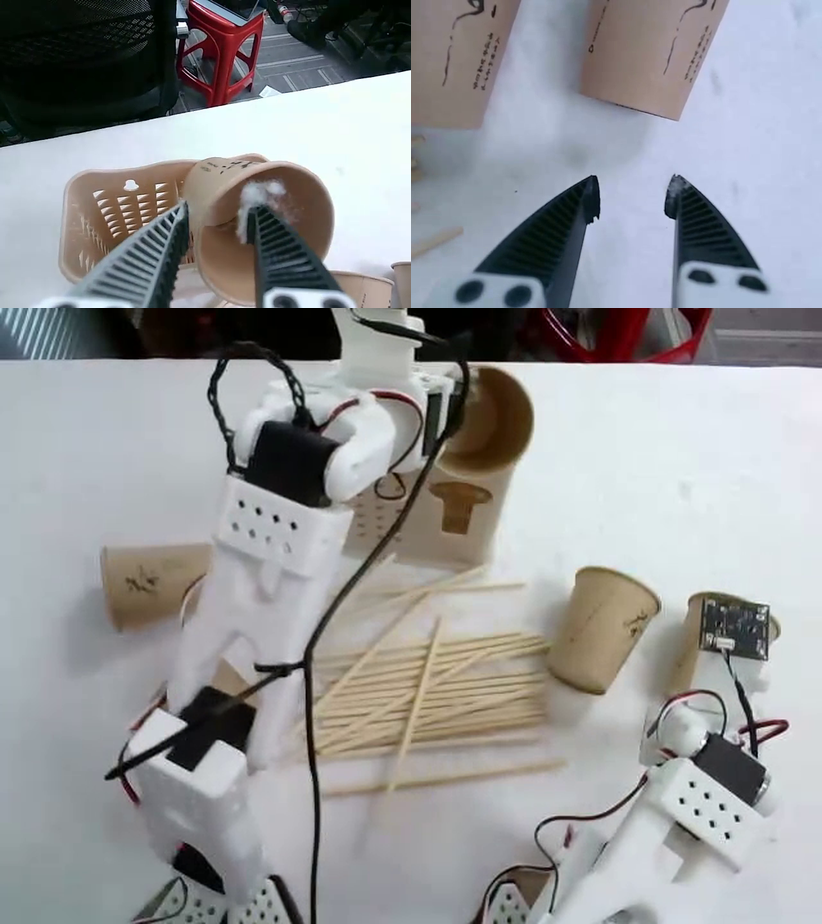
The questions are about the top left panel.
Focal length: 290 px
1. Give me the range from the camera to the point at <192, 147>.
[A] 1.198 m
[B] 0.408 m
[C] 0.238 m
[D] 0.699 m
[B]
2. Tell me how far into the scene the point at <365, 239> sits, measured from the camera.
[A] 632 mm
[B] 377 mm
[B]
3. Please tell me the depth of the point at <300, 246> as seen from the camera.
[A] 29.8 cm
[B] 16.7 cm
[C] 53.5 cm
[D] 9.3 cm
[D]
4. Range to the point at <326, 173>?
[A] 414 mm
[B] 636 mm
[A]
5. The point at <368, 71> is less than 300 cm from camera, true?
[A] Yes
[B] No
[A]
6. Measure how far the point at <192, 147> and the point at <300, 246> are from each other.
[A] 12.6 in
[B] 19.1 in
[A]
